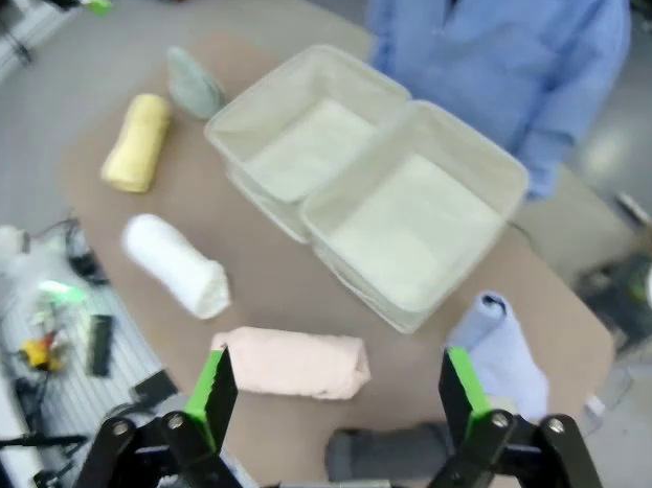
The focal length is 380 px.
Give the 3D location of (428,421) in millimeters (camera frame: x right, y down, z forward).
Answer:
(155, 268, 517)

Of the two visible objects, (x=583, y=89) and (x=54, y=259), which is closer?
(x=583, y=89)

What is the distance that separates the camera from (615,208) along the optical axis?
5.132ft

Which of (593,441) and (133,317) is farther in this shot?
(593,441)

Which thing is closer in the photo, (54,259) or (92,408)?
(92,408)

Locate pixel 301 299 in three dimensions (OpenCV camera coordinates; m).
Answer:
(-0.039, 0.090, 0.611)

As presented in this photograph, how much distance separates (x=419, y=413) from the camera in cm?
52.4

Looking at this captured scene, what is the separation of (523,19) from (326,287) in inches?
20.66

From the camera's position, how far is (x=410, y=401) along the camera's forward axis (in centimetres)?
53.2

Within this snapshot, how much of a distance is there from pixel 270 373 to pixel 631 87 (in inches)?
111.68

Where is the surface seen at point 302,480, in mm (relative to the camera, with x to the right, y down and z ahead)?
(-36, 359, 501)

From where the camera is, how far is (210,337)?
602 mm

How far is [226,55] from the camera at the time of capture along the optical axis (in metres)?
0.852

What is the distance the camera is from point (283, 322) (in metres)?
0.600

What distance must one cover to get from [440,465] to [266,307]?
36.3 cm

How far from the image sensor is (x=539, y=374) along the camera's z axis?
18.73 inches

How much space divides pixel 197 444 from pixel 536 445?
91 mm

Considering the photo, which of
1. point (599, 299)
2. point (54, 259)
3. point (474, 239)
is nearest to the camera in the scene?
point (474, 239)

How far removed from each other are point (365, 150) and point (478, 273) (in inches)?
10.76

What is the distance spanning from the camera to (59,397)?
2.361ft

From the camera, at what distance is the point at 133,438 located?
86 millimetres

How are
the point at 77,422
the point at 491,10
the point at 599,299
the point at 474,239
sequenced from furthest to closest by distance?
the point at 599,299
the point at 77,422
the point at 474,239
the point at 491,10

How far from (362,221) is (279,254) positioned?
0.152m
